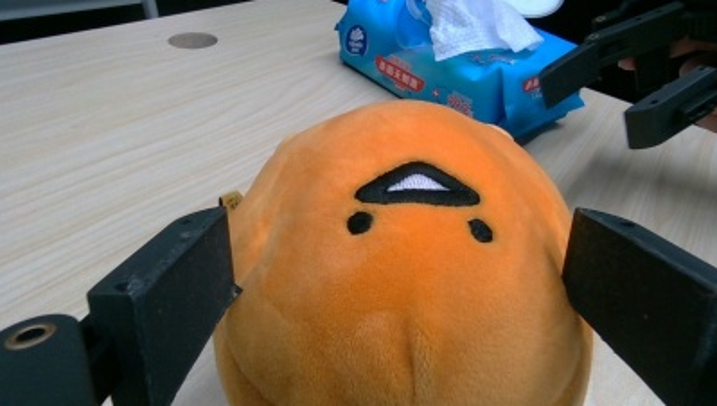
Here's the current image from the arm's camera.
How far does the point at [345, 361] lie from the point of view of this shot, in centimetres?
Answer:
approximately 7.9 centimetres
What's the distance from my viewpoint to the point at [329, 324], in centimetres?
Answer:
approximately 8.2 centimetres
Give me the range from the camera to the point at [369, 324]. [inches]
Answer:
approximately 3.1 inches
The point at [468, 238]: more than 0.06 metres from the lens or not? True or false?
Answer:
true
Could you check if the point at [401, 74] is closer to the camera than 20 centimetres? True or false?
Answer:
false
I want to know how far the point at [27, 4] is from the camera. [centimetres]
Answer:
approximately 148.4 centimetres
